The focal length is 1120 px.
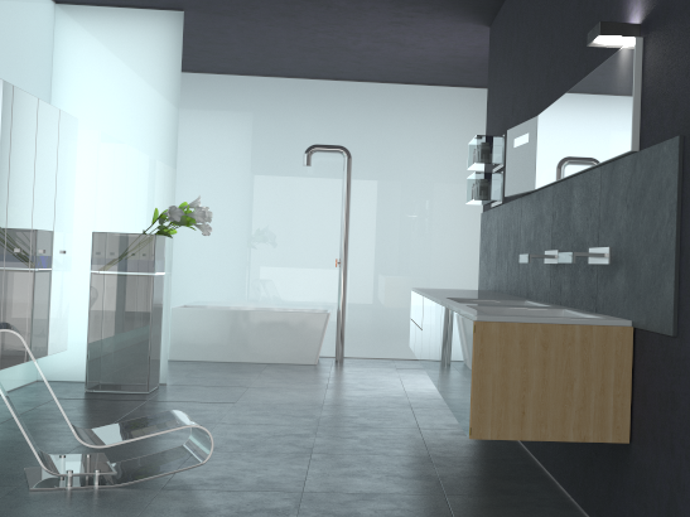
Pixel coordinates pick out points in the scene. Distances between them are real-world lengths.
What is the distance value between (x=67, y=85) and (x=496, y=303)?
19.0 ft

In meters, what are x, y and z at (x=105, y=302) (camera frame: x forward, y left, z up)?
(10.68, 2.21, -0.40)

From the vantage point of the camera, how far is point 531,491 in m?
6.51

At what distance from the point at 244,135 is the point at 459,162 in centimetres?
295

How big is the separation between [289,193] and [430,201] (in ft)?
6.30

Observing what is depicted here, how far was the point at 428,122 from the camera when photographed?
15.3 metres

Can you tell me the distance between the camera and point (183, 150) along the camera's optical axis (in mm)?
15320

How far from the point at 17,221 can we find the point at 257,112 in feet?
21.2

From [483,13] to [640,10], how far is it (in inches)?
229

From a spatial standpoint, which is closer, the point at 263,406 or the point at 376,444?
the point at 376,444

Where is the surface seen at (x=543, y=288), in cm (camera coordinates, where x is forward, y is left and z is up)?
(745, -133, -20)

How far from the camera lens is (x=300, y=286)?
50.2 ft

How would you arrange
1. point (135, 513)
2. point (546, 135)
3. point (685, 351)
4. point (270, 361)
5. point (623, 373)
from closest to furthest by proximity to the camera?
point (685, 351), point (623, 373), point (135, 513), point (546, 135), point (270, 361)

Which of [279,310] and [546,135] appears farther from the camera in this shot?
[279,310]

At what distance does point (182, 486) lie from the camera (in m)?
6.47

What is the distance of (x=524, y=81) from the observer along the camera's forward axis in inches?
348

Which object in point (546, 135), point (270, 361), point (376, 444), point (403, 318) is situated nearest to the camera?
point (546, 135)

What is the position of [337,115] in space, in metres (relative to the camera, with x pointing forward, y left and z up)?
(15.30, 0.10, 1.95)

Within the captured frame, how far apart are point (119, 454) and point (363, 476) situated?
166cm

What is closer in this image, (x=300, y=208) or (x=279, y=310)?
(x=279, y=310)

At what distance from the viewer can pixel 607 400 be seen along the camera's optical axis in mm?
4996

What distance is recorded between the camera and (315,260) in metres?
15.3

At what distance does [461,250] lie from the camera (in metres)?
15.3
